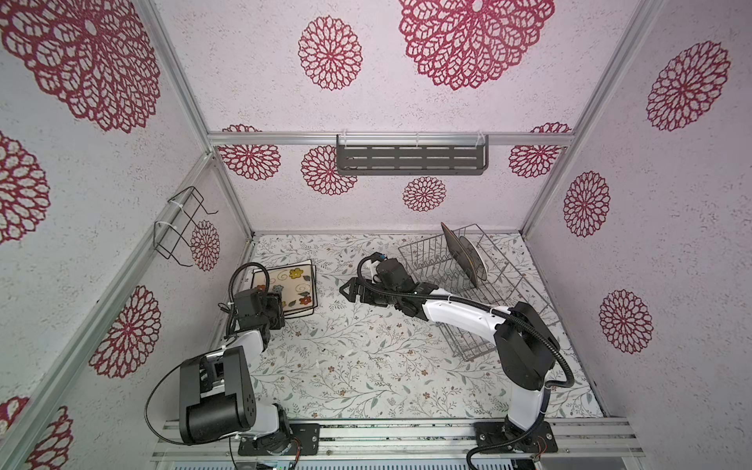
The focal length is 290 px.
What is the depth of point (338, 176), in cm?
107.5
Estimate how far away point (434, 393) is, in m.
0.84
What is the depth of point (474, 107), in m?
0.89
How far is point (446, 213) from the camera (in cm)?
122.3
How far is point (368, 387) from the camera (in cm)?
84.5
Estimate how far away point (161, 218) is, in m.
0.75
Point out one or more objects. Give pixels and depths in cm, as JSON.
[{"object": "aluminium mounting rail", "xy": [501, 437], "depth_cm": 75.5}, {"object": "grey round plate", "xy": [475, 257], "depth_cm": 93.5}, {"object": "chrome wire dish rack", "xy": [463, 261], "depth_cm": 106.2}]
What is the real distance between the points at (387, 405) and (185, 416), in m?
0.53
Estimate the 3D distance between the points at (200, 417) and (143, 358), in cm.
42.0
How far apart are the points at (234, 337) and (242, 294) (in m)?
0.17
